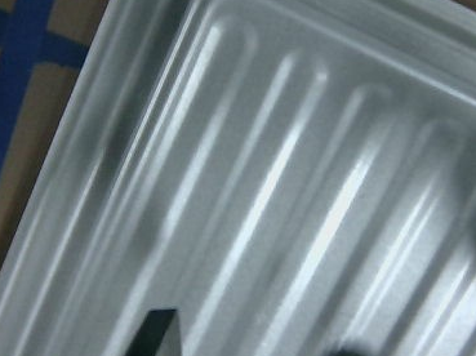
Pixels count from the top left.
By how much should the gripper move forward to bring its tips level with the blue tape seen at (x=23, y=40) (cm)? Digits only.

0.9

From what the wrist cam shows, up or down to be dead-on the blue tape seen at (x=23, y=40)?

up

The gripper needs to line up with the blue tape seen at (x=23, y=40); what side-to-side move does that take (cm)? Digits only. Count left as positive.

8.9

